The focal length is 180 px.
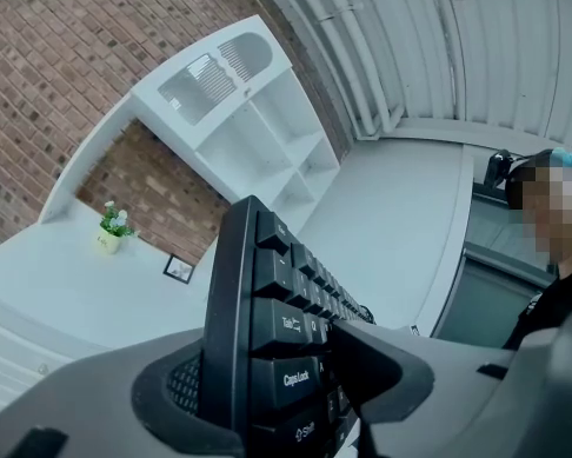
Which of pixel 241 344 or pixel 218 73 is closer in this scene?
pixel 241 344

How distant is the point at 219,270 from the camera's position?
88 mm

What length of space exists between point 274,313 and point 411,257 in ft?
3.875

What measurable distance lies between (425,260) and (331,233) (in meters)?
0.679

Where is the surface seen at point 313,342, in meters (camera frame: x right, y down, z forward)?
(0.015, 0.062, 0.087)

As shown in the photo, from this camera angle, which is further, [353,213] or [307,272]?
[353,213]

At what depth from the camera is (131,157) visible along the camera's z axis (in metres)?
0.635

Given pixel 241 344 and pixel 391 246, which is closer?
pixel 241 344

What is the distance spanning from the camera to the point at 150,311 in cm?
53.0

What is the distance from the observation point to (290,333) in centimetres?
7.3

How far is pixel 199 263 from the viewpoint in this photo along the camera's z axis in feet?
3.008

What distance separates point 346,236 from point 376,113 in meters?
1.238

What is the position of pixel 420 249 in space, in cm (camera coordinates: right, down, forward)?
(83.2, 12.0, 94.7)

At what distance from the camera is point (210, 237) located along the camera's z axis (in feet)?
3.345

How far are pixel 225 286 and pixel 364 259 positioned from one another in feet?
3.874

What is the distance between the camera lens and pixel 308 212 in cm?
109.5

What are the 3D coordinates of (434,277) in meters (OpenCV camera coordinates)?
(0.846, 0.270, 0.822)

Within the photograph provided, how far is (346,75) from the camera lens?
1066 mm

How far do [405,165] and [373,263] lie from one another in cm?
91.7

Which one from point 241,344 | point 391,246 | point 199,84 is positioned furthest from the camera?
point 391,246

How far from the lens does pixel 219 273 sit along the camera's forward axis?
87mm

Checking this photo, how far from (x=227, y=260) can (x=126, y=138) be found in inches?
37.88

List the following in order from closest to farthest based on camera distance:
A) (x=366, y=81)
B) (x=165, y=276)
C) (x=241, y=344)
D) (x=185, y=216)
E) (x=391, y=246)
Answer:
(x=241, y=344), (x=165, y=276), (x=185, y=216), (x=391, y=246), (x=366, y=81)
